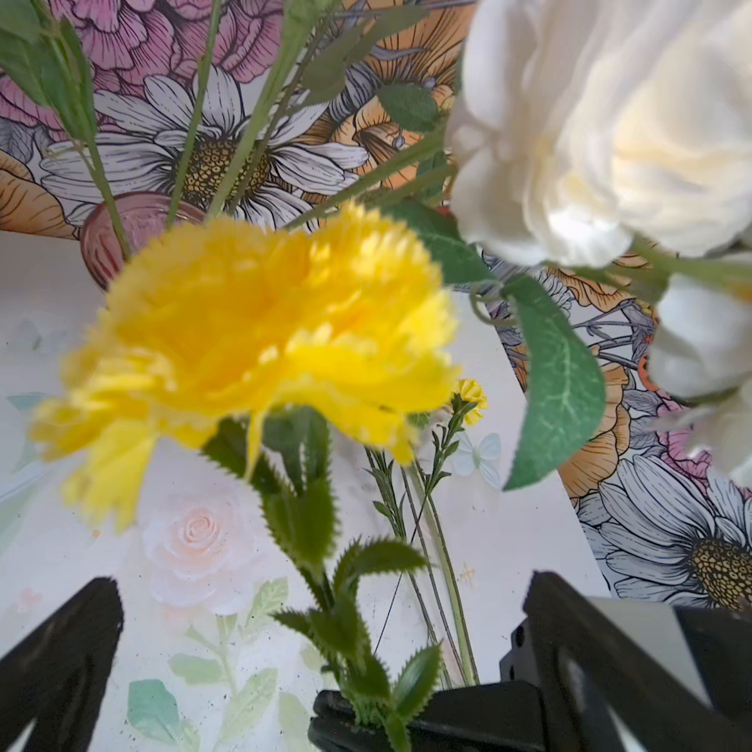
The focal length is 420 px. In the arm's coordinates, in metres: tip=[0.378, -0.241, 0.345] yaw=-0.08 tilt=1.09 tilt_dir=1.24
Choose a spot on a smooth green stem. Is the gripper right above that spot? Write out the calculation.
Smooth green stem: at (205, 76)
Where the gripper would land: (153, 635)
Offset right in the image ≈ -0.062 m (measured in the arm's xy plane; from this camera angle, the point appears right of the landing spot)
Offset up in the image ≈ 0.386 m
Image right, in the arm's axes = (cos(yaw), sin(yaw)) = (cos(-0.08), sin(-0.08)) = (0.997, -0.080)
Image up, in the arm's axes = (-sin(yaw), cos(yaw)) = (0.080, 0.997)
Move = offset right × image right + offset up × image up = -0.062 × (0.997, -0.080) + 0.386 × (0.080, 0.997) = (-0.031, 0.390) m
Goal = tip + move = (0.378, -0.241) + (-0.031, 0.390) = (0.347, 0.149) m
Length of the move = √((-0.031)² + 0.390²) = 0.391 m
Lined up (within 0.02 m)? 0.391 ≥ 0.02, so no
